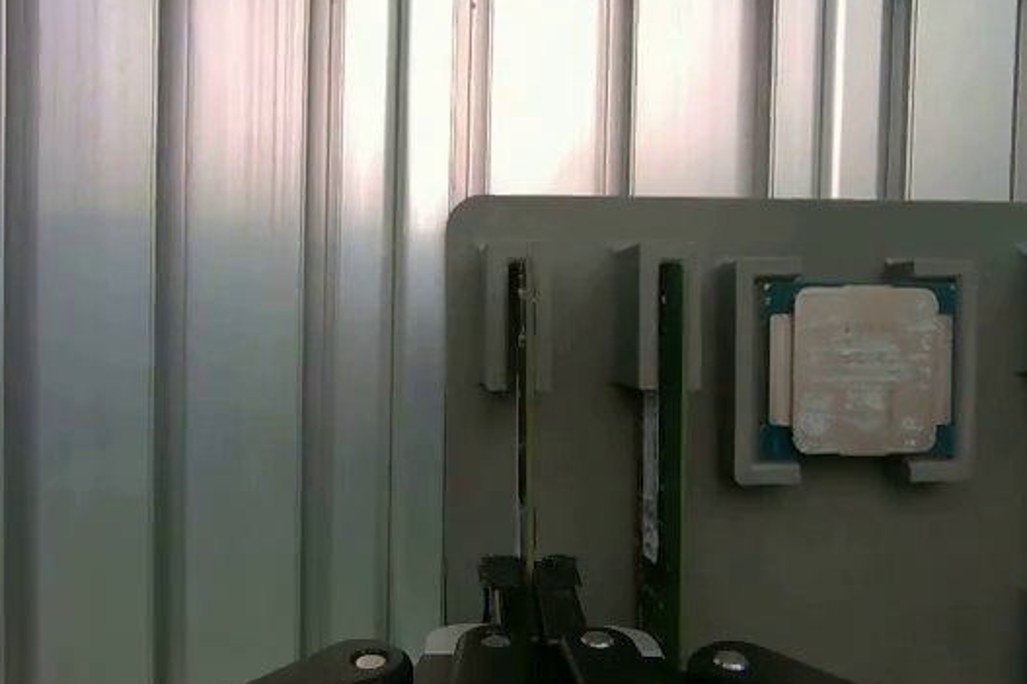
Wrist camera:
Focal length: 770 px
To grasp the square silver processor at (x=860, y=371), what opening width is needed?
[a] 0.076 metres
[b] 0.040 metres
[b]
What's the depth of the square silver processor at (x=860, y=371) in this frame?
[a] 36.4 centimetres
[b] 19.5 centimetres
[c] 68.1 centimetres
[b]
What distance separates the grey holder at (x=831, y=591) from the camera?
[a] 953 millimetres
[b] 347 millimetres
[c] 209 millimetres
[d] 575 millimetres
[c]
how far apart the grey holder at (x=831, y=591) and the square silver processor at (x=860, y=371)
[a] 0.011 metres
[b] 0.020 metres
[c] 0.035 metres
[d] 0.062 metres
[d]
